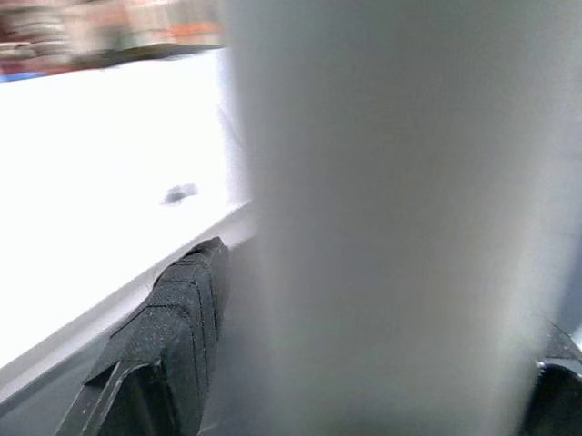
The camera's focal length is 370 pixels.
From the camera's point of view, is point 215,312 or point 155,406 farther away?

point 215,312

Looking at this photo, what's the depth of point 162,312? No need to be exact.

0.06 meters

Is point 158,296 less than 0.03 meters out from the lens? Yes or no?

no

Estimate the camera's range to point 148,351. No need to be exact.

0.06 meters

